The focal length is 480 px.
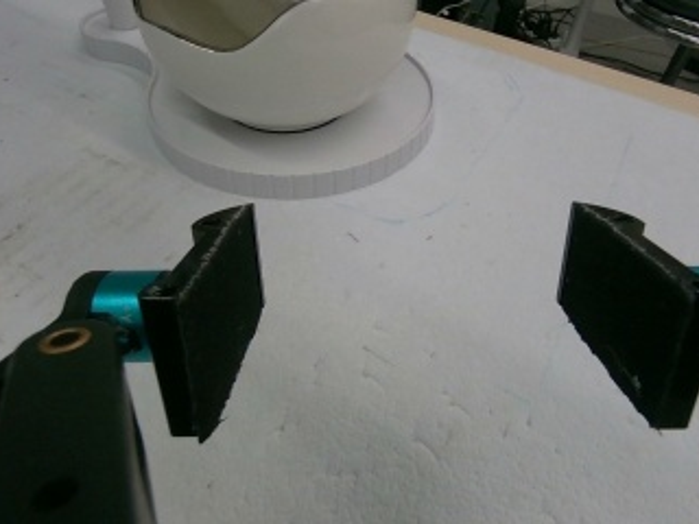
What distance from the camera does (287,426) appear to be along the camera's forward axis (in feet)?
0.536

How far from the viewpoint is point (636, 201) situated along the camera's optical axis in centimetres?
24.0

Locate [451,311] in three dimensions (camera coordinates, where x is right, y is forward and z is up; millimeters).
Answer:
(42, 195, -20)

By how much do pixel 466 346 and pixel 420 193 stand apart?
0.295 feet

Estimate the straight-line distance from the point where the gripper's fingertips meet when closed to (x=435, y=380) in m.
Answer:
0.075

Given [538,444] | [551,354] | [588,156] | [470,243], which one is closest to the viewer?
[538,444]

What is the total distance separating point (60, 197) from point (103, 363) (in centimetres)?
20.6

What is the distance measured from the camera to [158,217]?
0.749 ft

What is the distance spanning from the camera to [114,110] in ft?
0.941

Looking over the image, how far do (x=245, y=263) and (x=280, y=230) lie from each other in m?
0.121

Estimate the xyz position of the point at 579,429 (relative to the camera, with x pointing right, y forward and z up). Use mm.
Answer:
(81, 163, -59)

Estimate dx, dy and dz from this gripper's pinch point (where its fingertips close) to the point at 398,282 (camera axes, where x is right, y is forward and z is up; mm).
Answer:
(7, 93, -3)

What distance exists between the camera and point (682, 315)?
2.89 inches

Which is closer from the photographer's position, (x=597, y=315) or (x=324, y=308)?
(x=597, y=315)

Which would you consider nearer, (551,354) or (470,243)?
(551,354)

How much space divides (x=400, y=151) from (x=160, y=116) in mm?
131

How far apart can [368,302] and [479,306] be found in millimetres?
47

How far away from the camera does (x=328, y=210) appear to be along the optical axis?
0.233 m

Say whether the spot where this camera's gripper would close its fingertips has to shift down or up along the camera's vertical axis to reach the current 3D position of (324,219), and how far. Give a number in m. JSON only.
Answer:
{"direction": "up", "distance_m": 0.027}

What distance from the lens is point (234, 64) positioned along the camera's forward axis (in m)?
0.196

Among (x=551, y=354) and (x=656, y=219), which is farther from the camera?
(x=656, y=219)

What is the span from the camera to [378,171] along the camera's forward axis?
0.802 ft

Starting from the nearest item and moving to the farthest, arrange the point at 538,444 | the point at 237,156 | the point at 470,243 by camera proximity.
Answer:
1. the point at 538,444
2. the point at 470,243
3. the point at 237,156

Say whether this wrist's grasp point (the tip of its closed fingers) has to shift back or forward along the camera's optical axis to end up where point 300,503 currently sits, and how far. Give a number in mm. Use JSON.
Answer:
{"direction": "forward", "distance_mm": 36}

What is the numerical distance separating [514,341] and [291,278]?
9.5cm

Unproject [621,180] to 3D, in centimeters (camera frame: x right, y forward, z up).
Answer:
(14.9, 25.2, 4.5)

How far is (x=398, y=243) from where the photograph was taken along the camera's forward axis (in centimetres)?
21.9
